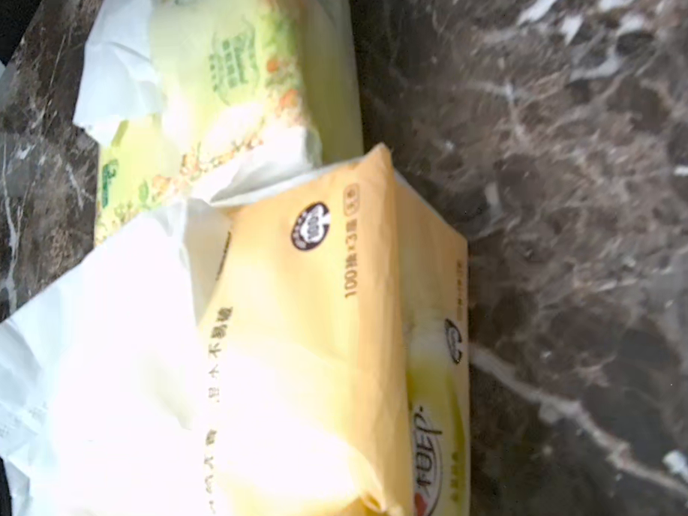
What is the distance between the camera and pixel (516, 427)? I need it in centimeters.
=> 12.0
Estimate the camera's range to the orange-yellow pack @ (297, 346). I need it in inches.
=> 4.1
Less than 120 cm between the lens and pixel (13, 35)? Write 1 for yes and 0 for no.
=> 1
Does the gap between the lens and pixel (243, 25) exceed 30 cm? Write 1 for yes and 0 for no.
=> 0
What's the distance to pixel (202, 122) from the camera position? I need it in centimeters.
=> 14.9
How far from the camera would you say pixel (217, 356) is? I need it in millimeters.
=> 114
